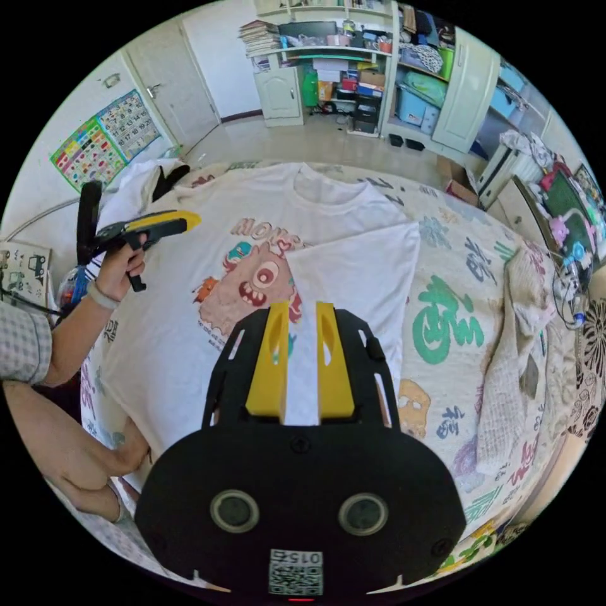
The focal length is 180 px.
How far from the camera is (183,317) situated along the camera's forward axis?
0.910 feet

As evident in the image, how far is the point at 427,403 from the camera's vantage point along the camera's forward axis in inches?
8.49

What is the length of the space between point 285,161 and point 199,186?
0.247m

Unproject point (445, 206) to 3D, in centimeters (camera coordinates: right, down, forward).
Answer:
(35.7, -25.0, 30.9)

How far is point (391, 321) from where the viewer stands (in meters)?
0.250

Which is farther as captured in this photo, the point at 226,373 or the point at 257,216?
the point at 257,216

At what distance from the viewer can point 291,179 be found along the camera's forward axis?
34.3cm

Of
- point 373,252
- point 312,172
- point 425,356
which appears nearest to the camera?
point 425,356

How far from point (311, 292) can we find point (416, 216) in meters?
0.288

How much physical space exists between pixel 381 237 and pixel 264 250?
0.211 meters

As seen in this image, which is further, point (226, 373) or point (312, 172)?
point (312, 172)

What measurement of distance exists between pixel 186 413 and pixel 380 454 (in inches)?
12.66

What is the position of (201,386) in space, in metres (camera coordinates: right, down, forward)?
(-0.162, 0.127, 0.244)

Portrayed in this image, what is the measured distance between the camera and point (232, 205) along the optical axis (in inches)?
13.35

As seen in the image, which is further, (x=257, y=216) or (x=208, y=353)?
(x=257, y=216)

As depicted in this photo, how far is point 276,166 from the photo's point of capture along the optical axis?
363mm

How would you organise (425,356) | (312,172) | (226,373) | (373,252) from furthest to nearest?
1. (312,172)
2. (373,252)
3. (425,356)
4. (226,373)

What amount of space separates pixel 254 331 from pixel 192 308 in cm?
25.3

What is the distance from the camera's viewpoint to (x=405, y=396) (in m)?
0.224

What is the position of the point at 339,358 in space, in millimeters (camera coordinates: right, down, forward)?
(17, 23, 77)

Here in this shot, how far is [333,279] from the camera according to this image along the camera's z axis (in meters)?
0.273

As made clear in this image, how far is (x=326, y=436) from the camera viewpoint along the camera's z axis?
0.046 m

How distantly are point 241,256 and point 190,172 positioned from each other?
17.56 inches
